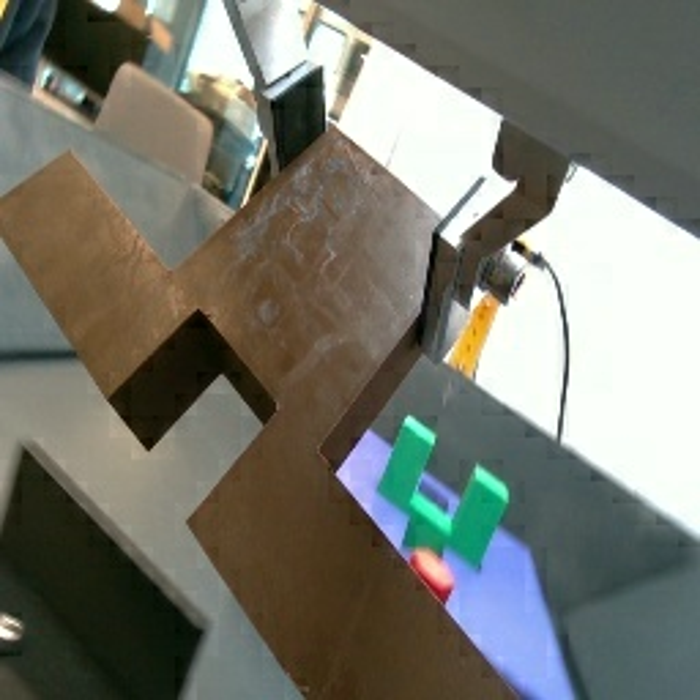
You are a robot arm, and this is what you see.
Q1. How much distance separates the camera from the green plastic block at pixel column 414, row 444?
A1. Around 380mm.

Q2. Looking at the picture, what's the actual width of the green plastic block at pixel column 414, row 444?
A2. Around 28mm.

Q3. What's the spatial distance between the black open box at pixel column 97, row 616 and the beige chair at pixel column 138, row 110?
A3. Around 1910mm.

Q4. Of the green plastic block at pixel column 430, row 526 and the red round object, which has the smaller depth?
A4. The red round object.

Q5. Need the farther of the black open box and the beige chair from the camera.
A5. The beige chair.

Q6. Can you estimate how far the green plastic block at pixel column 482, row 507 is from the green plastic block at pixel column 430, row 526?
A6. Around 47mm.

